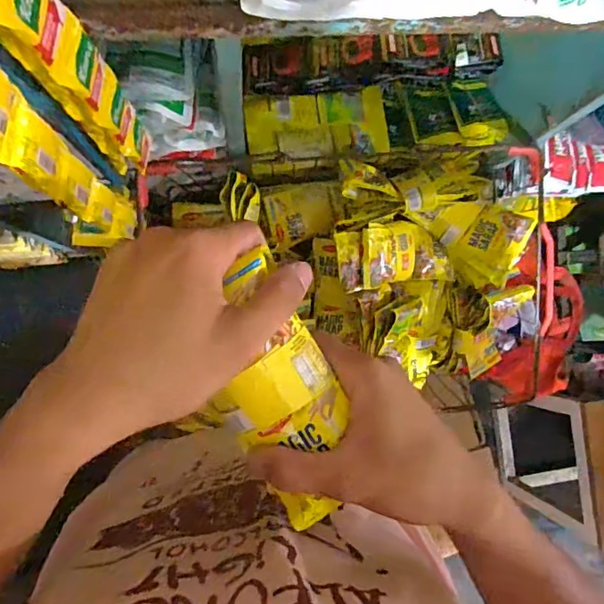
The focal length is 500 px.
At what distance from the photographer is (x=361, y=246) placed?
569mm

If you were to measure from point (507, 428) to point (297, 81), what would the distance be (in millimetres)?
1183

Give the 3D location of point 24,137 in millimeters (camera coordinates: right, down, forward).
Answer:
(-140, -83, 268)

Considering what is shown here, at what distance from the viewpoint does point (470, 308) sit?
62.6 centimetres

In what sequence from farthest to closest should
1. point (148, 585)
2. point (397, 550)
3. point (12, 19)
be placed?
point (397, 550)
point (148, 585)
point (12, 19)

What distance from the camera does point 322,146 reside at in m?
0.61

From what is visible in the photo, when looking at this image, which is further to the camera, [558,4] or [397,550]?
[397,550]

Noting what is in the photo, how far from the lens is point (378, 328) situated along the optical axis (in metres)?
0.58

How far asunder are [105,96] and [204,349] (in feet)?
0.65

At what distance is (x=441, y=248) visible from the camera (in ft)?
2.06

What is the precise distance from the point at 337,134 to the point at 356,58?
0.09 meters

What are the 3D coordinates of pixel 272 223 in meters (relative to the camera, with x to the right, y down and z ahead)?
(-0.034, -0.093, 0.607)

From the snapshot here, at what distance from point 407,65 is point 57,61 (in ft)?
1.43

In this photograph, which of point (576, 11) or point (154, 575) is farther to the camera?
point (576, 11)

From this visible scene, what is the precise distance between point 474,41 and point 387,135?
0.504 ft

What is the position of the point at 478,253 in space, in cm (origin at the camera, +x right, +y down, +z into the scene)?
(21.5, -5.9, 60.1)

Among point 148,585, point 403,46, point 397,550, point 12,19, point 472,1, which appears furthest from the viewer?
point 403,46

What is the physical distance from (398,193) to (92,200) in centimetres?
30.7

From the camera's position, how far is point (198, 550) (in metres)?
0.30

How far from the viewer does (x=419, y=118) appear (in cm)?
63.8

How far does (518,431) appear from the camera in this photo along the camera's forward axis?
4.707 feet

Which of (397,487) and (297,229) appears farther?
(297,229)

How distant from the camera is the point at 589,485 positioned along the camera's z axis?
106.0cm
